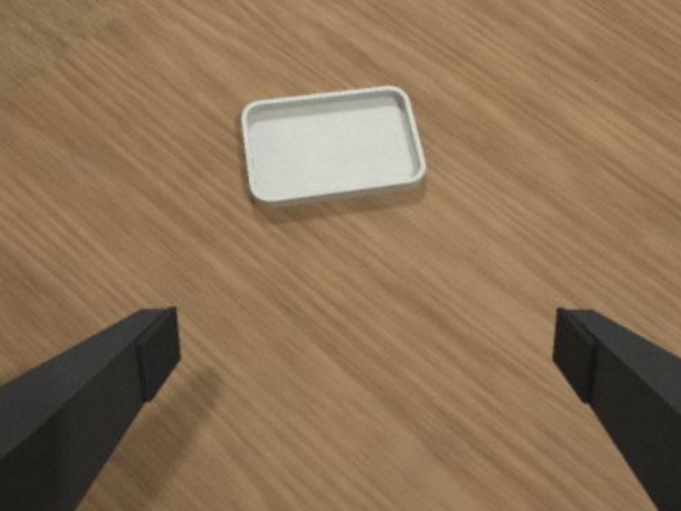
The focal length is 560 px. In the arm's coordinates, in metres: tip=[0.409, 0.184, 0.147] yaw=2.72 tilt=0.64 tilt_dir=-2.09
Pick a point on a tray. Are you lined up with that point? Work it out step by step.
Tray: at (332, 146)
Going straight down, the gripper lands at: (340, 411)
Offset right in the image ≈ -0.011 m
Offset up in the image ≈ 0.207 m
Image right, in the arm's axes = (cos(yaw), sin(yaw)) = (cos(2.72), sin(2.72)) = (-0.912, 0.409)
Image up, in the arm's axes = (-sin(yaw), cos(yaw)) = (-0.409, -0.912)
Move = offset right × image right + offset up × image up = -0.011 × (-0.912, 0.409) + 0.207 × (-0.409, -0.912) = (-0.075, -0.193) m
Goal = tip + move = (0.409, 0.184) + (-0.075, -0.193) = (0.334, -0.009) m
Length of the move = √((-0.075)² + (-0.193)²) = 0.207 m
Lined up (within 0.02 m)? 0.207 ≥ 0.02, so no
